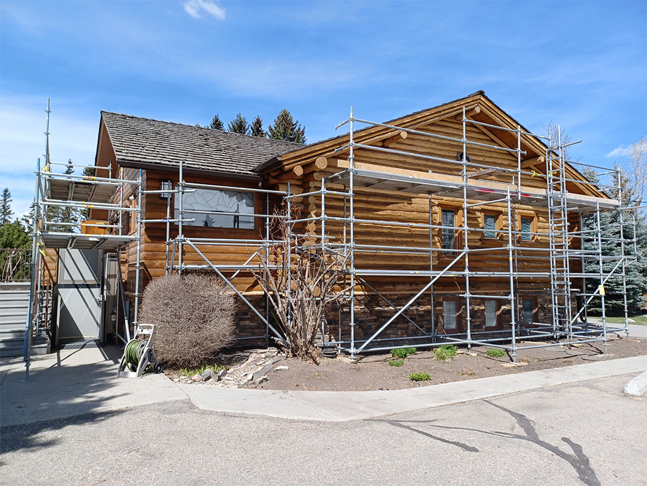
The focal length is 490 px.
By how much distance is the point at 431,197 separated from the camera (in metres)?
14.3

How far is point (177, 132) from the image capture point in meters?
15.1

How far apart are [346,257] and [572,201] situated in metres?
8.27

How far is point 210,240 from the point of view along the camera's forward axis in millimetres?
11406

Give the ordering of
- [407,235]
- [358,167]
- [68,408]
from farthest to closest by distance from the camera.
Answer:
[407,235] → [358,167] → [68,408]

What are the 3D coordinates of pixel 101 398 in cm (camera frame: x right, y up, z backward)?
(-348, -243, -773)

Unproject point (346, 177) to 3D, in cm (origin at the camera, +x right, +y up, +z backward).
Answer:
(56, 157, -1189)

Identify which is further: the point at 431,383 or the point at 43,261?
the point at 43,261

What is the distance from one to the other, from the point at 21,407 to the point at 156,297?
305cm

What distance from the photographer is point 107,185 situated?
14.0 metres

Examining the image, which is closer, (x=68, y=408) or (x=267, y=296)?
(x=68, y=408)

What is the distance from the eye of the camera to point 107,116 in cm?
1488

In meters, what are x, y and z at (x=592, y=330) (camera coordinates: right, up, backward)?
(8.34, -2.70, -15.26)

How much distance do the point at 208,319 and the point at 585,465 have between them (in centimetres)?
659

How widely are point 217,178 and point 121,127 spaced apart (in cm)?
357

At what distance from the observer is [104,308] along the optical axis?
14641mm

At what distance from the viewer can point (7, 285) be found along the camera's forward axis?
15.5 meters

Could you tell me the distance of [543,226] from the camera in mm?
16766

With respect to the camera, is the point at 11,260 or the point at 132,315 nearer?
the point at 132,315

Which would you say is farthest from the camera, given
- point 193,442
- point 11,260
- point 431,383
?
point 11,260

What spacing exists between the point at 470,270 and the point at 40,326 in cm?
1223

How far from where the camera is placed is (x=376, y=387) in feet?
29.7

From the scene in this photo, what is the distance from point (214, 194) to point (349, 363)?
5.49 meters
